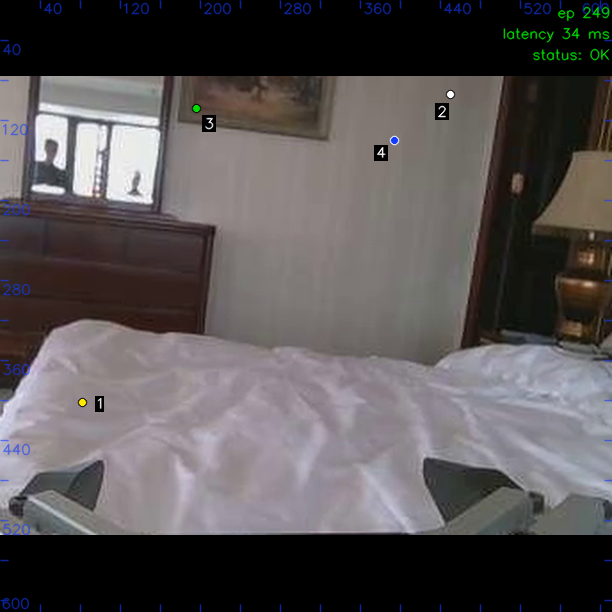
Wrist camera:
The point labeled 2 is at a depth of 396cm.
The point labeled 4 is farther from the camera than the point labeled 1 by 289cm.
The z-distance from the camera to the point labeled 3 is 360cm.
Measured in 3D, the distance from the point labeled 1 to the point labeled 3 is 283cm.
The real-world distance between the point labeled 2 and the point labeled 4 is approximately 41cm.
